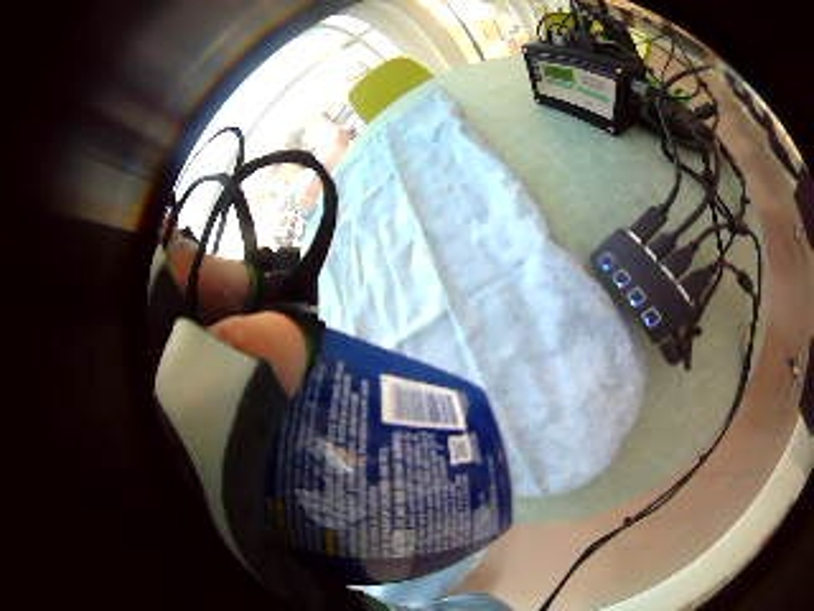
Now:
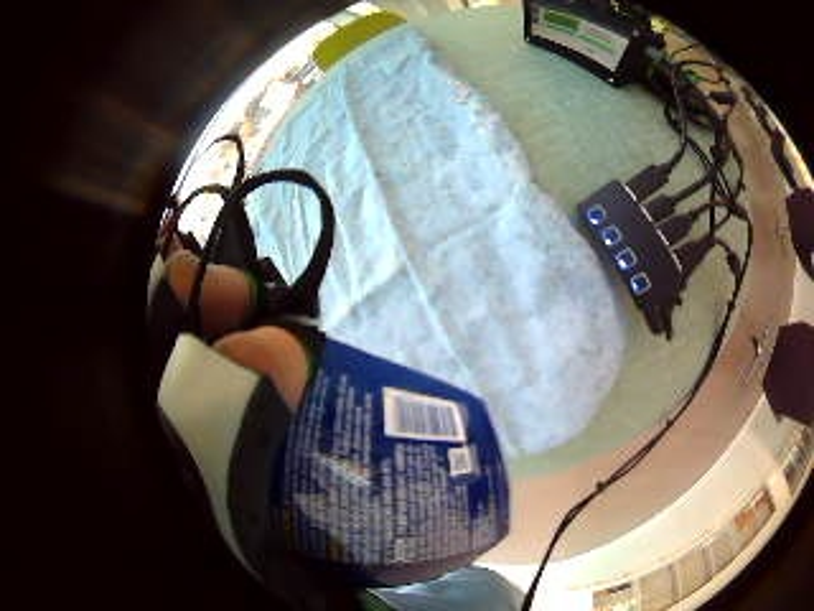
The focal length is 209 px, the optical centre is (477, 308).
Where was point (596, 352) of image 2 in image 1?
[617, 387]
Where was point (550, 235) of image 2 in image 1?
[568, 282]
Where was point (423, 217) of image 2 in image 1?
[463, 271]
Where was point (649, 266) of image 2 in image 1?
[658, 300]
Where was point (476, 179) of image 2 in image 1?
[506, 240]
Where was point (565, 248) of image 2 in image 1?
[582, 292]
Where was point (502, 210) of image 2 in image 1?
[527, 263]
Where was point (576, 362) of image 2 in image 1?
[597, 398]
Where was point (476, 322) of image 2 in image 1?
[506, 360]
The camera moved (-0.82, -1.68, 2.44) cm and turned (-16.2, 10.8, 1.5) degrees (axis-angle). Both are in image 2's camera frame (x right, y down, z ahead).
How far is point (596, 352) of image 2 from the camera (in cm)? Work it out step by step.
Same point in image 1: (617, 387)
Lens distortion: too large to triangulate
Estimated depth: about 13.8 cm
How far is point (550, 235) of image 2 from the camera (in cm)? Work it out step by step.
Same point in image 1: (568, 282)
Lens distortion: small
Corrected for the turn = (568, 282) rotated by (16.2, -10.8, -1.5) degrees = (528, 220)
Disparity in x = 528 - 550 = -22 px
Pixels from centre = 528 - 477 = 51 px
Depth = (focal length * move right - pixels from centre * move ahead) / disparity = (209 * (-0.82) - 51 * 2.44) / (-22) = (-171.38 - 124.44) / (-22) = -295.82 / (-22) = 13.4 cm
